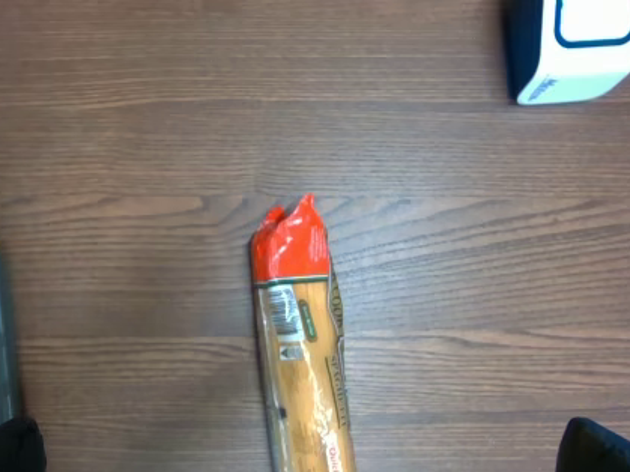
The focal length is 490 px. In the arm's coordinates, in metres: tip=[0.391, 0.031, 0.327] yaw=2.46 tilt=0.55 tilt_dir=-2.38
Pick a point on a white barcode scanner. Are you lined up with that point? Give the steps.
White barcode scanner: at (576, 38)
Going straight down, the gripper lands at: (262, 347)
Offset right in the picture ≈ 0.250 m
Offset up in the picture ≈ 0.253 m
Picture right, in the arm's axes = (cos(yaw), sin(yaw)) = (cos(2.46), sin(2.46)) = (-0.777, 0.630)
Picture up, in the arm's axes = (-sin(yaw), cos(yaw)) = (-0.630, -0.777)
Move = offset right × picture right + offset up × picture up = 0.250 × (-0.777, 0.630) + 0.253 × (-0.630, -0.777) = (-0.354, -0.039) m
Goal = tip + move = (0.391, 0.031) + (-0.354, -0.039) = (0.037, -0.008) m
Distance to move = √((-0.354)² + (-0.039)²) = 0.356 m
Lined up (within 0.02 m)? 0.356 ≥ 0.02, so no
